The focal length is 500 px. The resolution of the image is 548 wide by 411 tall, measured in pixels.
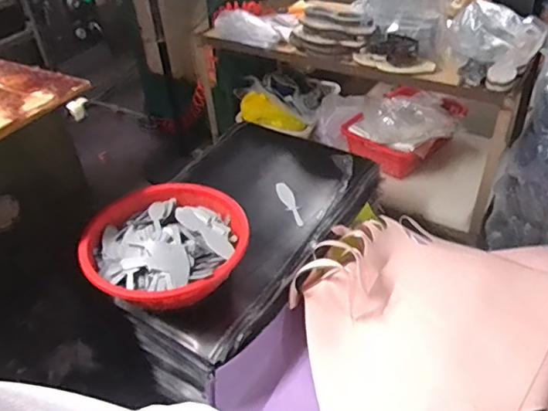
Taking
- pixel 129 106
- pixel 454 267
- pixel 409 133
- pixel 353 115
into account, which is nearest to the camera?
pixel 454 267

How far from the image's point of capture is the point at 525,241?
1638 millimetres

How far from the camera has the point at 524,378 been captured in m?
1.218

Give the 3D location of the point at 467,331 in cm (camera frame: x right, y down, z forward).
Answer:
(52.5, 34.2, 134.9)

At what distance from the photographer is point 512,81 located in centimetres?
149.0

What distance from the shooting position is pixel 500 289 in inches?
57.17

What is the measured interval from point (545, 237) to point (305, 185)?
808 mm

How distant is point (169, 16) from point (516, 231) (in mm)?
1469

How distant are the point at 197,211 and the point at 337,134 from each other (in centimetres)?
98.6

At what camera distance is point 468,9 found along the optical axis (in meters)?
1.616

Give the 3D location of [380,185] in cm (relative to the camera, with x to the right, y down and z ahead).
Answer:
(36.3, -6.7, 169.6)

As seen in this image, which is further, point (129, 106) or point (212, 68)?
point (129, 106)

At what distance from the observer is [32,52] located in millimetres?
1554

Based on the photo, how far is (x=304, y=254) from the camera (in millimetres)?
1387

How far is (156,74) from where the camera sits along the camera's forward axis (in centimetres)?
235.4

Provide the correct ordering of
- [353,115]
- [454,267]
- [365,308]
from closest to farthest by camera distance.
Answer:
1. [365,308]
2. [454,267]
3. [353,115]

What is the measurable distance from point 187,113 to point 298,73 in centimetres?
54.8

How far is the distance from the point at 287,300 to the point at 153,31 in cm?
127.5

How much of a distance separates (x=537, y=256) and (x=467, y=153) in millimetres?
592

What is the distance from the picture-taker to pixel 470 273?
4.961 feet

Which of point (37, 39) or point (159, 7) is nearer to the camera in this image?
point (37, 39)

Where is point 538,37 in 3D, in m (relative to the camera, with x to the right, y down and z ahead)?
(0.828, -0.527, 1.546)

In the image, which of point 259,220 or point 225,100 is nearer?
point 259,220
